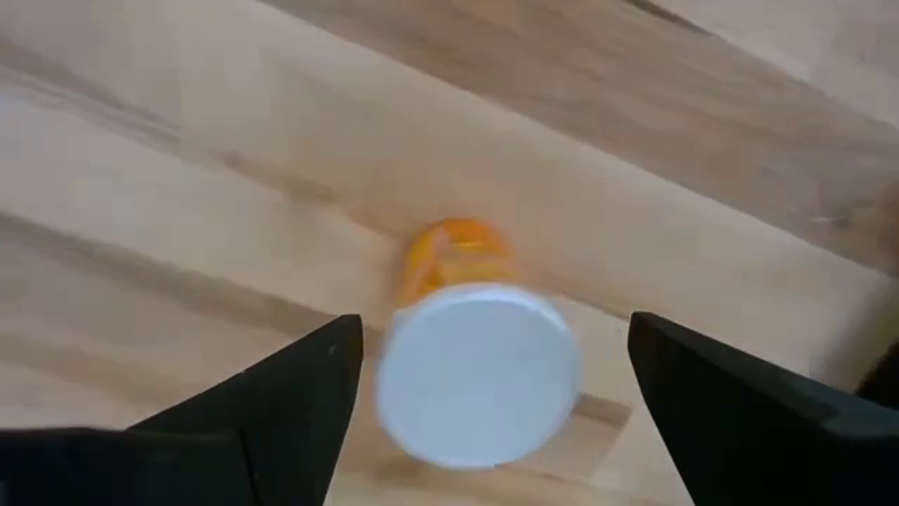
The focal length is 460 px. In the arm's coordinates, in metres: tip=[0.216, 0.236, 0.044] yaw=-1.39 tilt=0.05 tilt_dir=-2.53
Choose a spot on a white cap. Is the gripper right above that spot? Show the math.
White cap: at (479, 373)
Spot straight below the gripper: (503, 332)
Gap right in the image ~ -0.006 m
Gap up in the image ~ -0.003 m
Image right, in the arm's axes = (cos(yaw), sin(yaw)) = (cos(-1.39), sin(-1.39)) = (0.180, -0.984)
Image up, in the arm's axes = (-sin(yaw), cos(yaw)) = (0.984, 0.180)
Move = gap right * image right + gap up * image up = -0.006 * (0.180, -0.984) + (-0.003) * (0.984, 0.180) = (-0.004, 0.005) m
Goal = tip + move = (0.216, 0.236) + (-0.004, 0.005) = (0.212, 0.241) m
Length of the move = sqrt((-0.004)**2 + 0.005**2) = 0.006 m
Lined up (within 0.02 m)? 0.006 < 0.02, so yes
